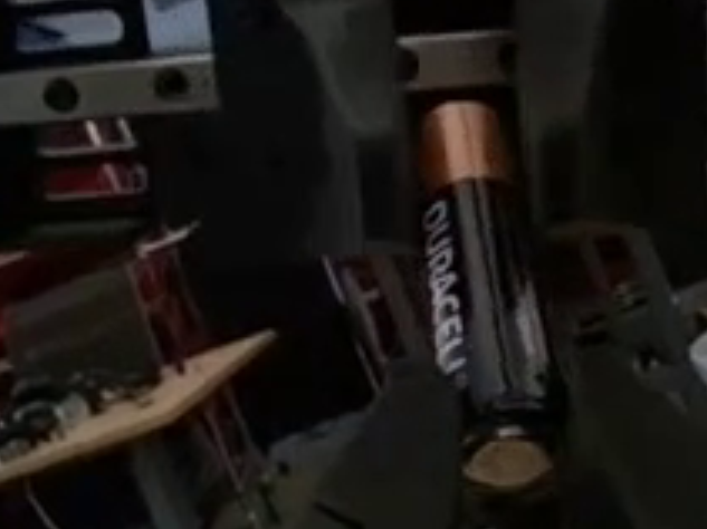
As far as I can tell, pixel column 668, row 135 is 6.7 in from the camera.
Pixel column 407, row 470 is at a depth of 3.1 in.
Pixel column 92, row 309 lies at roughly 120.0 in from the camera.
The direct distance between pixel column 283, row 205 and pixel column 92, row 309 works out to 116.7 in.
Measured from the camera, pixel column 122, row 326 is 118.2 in away.
The camera sees pixel column 283, row 205 at a depth of 7.0 in.
